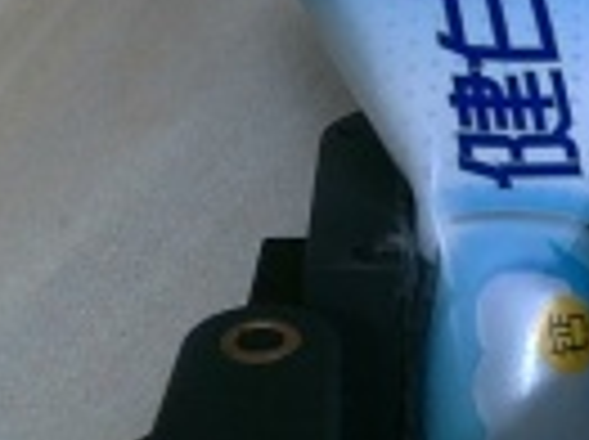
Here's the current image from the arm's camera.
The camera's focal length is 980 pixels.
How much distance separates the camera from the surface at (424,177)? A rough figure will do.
8 centimeters.
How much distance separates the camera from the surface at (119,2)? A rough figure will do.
13 centimeters.
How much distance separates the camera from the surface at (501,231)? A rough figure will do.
8 centimeters.
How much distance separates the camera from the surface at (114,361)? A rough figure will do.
13 centimeters.
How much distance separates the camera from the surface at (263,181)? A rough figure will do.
13 centimeters.
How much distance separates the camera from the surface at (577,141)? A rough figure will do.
8 centimeters.
